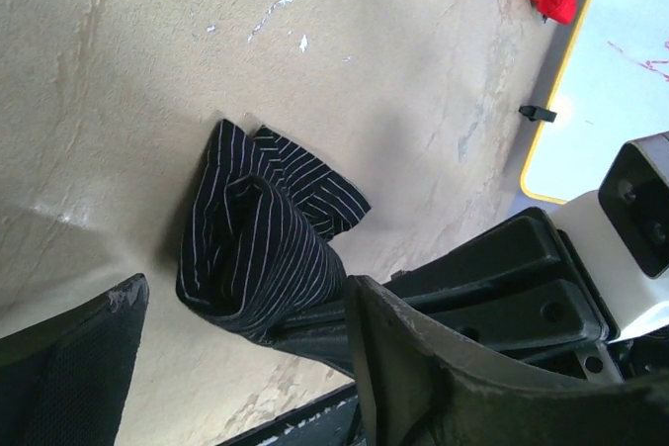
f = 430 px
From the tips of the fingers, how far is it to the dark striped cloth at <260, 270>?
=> Roughly 0.018 metres.
